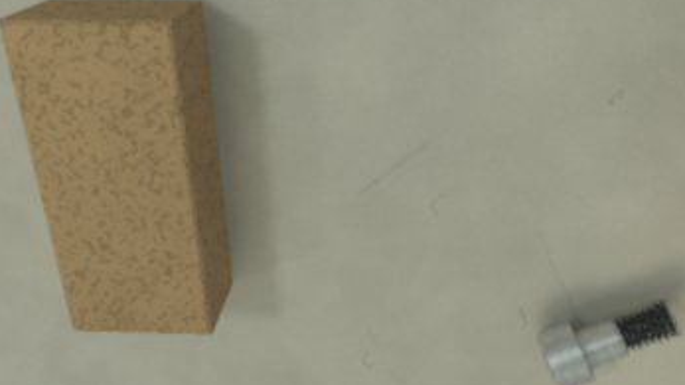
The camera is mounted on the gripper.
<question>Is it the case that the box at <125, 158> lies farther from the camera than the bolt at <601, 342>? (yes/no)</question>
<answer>no</answer>
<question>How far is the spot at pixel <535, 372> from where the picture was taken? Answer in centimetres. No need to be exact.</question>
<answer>21 centimetres</answer>
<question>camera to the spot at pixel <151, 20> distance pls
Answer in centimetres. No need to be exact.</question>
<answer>15 centimetres</answer>
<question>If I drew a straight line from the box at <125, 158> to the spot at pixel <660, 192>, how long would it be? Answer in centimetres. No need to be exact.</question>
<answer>14 centimetres</answer>
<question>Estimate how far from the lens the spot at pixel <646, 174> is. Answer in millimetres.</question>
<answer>179 millimetres</answer>
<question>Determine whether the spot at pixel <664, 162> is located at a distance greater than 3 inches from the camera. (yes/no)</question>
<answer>yes</answer>
